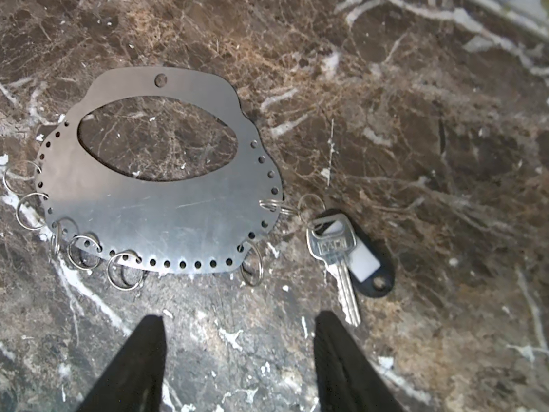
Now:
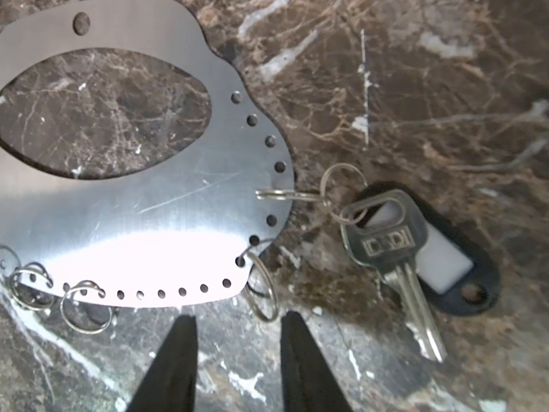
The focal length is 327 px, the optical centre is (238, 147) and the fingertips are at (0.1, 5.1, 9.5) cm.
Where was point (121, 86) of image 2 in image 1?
[179, 123]
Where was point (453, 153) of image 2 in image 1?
[375, 198]
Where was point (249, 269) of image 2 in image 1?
[245, 254]
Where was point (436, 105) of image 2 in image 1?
[368, 169]
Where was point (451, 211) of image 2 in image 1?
[372, 232]
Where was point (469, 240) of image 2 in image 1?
[380, 251]
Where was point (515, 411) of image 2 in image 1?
[398, 364]
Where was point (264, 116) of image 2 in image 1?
[269, 158]
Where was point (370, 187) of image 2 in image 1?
[326, 211]
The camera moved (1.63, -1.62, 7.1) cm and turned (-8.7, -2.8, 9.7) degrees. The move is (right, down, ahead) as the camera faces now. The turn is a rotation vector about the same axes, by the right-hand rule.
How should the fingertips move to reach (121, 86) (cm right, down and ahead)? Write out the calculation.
Same point in image 1: (179, 123)
Lens distortion: small
With the camera's turn undone = (179, 123) rotated by (8.7, 2.8, -9.7) degrees = (187, 82)
Shift in x = 187 - 121 = 66 px
Pixels from centre = 187 - 238 = -51 px
Depth = (focal length * move right - pixels from centre * move ahead) / shift = (327 * 1.63 - (-51) * 7.1) / 66 = (533.01 - (-362.1)) / 66 = 895.11 / 66 = 13.6 cm
Right of the camera = (x - centre x) * depth / focal length = (121 - 238) * 13.6 / 327 = -4.9 cm
Down from the camera = (y - centre y) * depth / focal length = (86 - 147) * 13.6 / 327 = -2.5 cm
From the fingertips = (right, down, depth) - fingertips = (-4.9, -2.5, 13.6) - (0.1, 5.1, 9.5) = (-5.0, -7.6, 4.1) cm
Would closing now pinch that exact spot? no
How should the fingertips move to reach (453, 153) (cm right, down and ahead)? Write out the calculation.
Same point in image 1: (375, 198)
Lens distortion: small
With the camera's turn undone = (375, 198) rotated by (8.7, 2.8, -9.7) degrees = (396, 123)
Shift in x = 396 - 453 = -57 px
Pixels from centre = 396 - 238 = 158 px
Depth = (focal length * move right - pixels from centre * move ahead) / shift = (327 * 1.63 - 158 * 7.1) / (-57) = (533.01 - 1121.8) / (-57) = -588.79 / (-57) = 10.3 cm
Right of the camera = (x - centre x) * depth / focal length = (453 - 238) * 10.3 / 327 = 6.8 cm
Down from the camera = (y - centre y) * depth / focal length = (153 - 147) * 10.3 / 327 = 0.2 cm
From the fingertips = (right, down, depth) - fingertips = (6.8, 0.2, 10.3) - (0.1, 5.1, 9.5) = (6.7, -4.9, 0.8) cm
Would closing now pinch that exact spot? no
